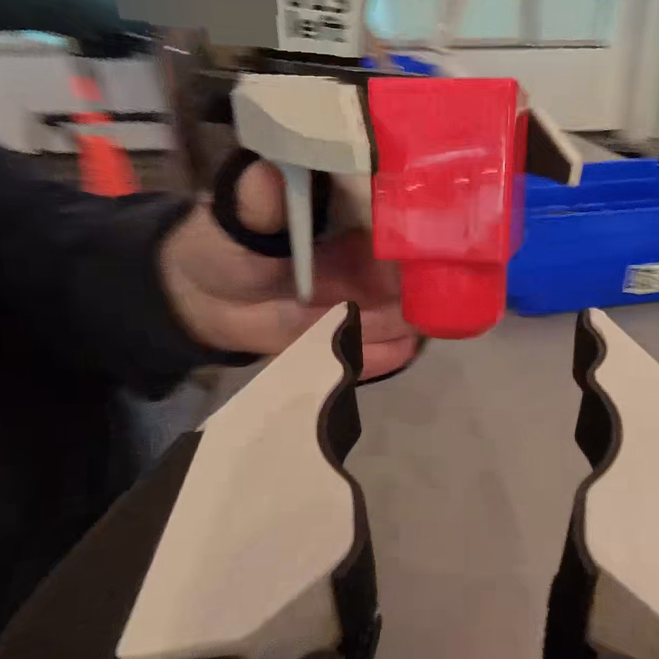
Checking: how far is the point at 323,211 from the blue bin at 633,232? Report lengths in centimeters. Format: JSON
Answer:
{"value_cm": 39.4}
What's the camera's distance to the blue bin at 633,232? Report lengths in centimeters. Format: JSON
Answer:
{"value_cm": 47.7}
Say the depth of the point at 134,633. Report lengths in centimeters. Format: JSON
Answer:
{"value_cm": 6.8}
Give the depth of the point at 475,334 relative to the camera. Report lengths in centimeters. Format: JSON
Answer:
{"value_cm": 13.5}
